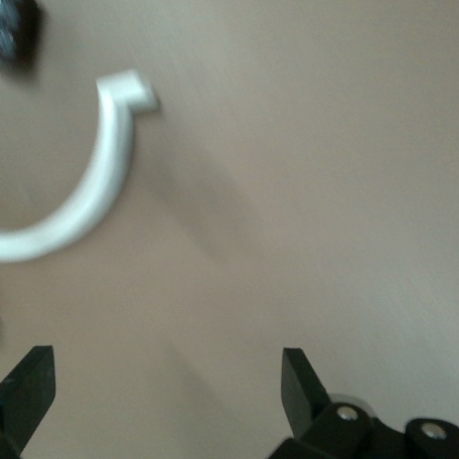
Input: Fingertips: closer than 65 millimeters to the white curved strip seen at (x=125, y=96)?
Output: No
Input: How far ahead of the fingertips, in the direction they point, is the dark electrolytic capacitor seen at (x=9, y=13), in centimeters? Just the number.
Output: 8.5
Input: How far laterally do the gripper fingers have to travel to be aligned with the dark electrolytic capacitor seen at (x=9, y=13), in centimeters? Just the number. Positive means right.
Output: -10.0
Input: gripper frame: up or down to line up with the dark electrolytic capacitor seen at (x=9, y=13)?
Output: up
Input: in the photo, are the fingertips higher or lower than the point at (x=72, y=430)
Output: Higher
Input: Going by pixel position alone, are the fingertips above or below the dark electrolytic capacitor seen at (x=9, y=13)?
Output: Below
